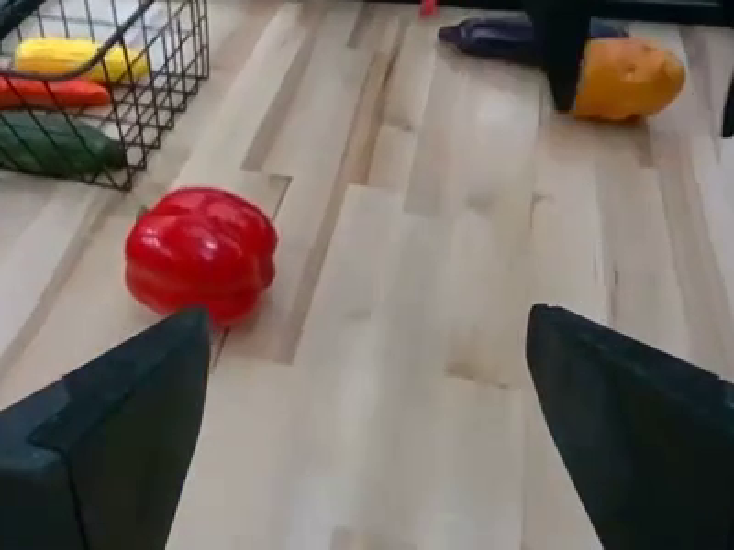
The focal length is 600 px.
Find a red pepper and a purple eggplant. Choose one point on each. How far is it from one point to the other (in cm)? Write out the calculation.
Red pepper: pixel (204, 239), depth ~ 32.7 cm
Purple eggplant: pixel (498, 37), depth ~ 53.5 cm
Offset across the image ~ 28.7 cm
Depth offset = 53.5 - 32.7 = 20.8 cm
Total distance = sqrt(offset across the image**2 + depth offset**2) = sqrt(28.7**2 + 20.8**2) = 35.4 cm
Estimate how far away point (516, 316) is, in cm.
36.1
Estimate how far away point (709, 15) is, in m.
0.564
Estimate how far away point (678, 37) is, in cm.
55.6
